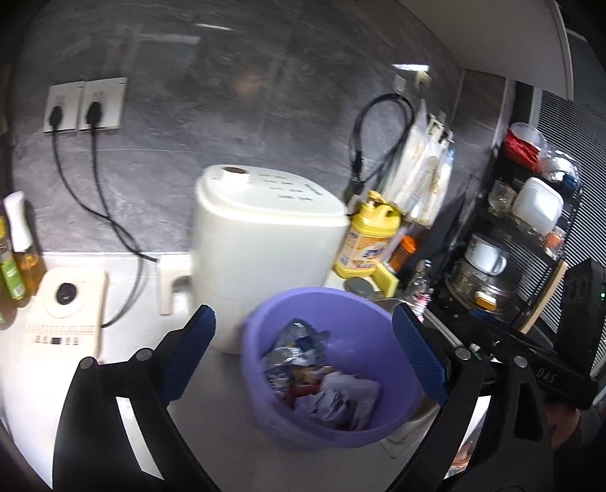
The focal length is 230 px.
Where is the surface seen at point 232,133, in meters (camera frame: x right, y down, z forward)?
(-0.124, -0.196, 0.372)

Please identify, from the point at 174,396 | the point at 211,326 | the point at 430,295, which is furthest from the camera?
the point at 430,295

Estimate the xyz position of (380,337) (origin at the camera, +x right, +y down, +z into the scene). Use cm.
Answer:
(10.3, 12.4, 27.6)

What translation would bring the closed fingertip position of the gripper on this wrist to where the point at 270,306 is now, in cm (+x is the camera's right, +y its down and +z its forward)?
(-3.3, 3.3, 10.9)

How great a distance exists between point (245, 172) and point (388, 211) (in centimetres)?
43.2

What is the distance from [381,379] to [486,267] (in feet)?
1.632

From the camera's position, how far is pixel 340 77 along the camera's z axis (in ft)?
1.268

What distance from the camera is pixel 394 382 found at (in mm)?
231

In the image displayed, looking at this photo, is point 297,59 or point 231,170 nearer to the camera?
point 231,170

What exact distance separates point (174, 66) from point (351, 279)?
24.50 inches

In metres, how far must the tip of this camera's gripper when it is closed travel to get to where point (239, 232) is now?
0.129

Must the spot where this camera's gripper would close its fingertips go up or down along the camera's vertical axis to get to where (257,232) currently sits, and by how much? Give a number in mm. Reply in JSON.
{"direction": "up", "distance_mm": 46}

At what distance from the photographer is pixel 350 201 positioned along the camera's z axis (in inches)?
22.68

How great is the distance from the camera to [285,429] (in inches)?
5.38

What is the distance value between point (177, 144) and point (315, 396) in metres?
0.438

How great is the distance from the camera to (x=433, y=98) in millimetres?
503

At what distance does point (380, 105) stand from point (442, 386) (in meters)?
0.565

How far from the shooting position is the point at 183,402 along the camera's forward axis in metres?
0.237

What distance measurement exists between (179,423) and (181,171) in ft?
1.329

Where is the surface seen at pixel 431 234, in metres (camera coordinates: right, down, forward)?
(0.396, -0.027, 0.634)

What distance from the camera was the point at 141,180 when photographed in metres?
0.333

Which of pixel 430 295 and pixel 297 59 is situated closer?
pixel 297 59

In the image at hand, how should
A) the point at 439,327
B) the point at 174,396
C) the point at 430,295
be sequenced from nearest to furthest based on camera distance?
the point at 174,396 → the point at 439,327 → the point at 430,295

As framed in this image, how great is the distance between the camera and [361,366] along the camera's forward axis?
292mm

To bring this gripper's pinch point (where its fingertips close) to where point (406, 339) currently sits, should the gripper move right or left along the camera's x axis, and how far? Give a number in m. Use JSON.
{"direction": "right", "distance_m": 0.049}

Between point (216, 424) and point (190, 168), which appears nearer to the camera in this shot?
point (216, 424)

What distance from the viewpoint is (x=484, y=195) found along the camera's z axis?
504mm
